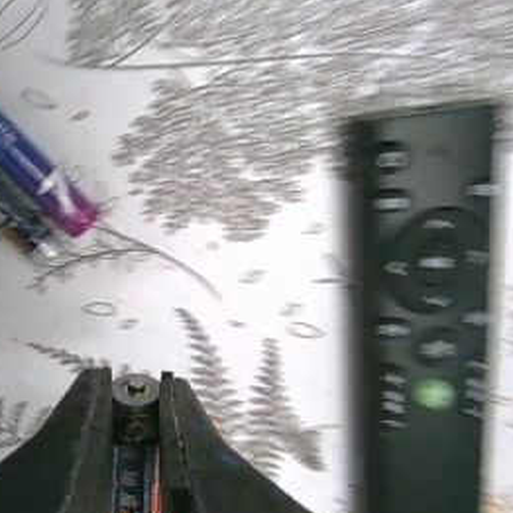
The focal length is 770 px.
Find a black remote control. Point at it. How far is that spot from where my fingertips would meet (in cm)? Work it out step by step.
Where the fingertips would meet: at (136, 391), depth: about 14.9 cm
Black remote control: at (427, 187), depth: about 19.6 cm
Forward = object depth - fingertip depth = 19.6 - 14.9 = 4.7 cm
Right of the fingertips: about 7.3 cm
Down from the fingertips: about -4.6 cm
Straight-line distance = sqrt(forward^2 + right^2 + down^2) = sqrt(4.7^2 + 7.3^2 + (-4.6)^2) = 9.8 cm
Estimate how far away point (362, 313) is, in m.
0.21
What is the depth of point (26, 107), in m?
0.20
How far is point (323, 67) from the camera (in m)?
0.20
